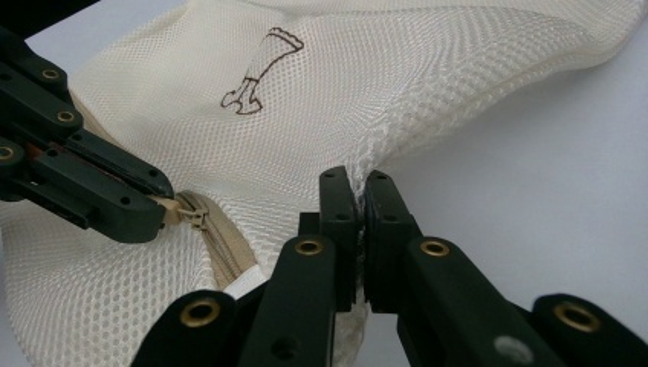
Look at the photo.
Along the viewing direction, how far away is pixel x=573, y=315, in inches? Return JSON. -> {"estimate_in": 2.2}
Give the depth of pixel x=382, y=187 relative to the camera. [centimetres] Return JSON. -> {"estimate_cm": 9.4}
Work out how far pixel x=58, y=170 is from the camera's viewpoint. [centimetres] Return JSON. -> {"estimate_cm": 10.9}
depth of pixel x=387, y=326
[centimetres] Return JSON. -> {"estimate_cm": 14.0}
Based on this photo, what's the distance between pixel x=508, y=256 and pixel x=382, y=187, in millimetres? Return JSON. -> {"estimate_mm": 91}
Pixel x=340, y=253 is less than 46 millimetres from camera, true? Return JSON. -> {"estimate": false}
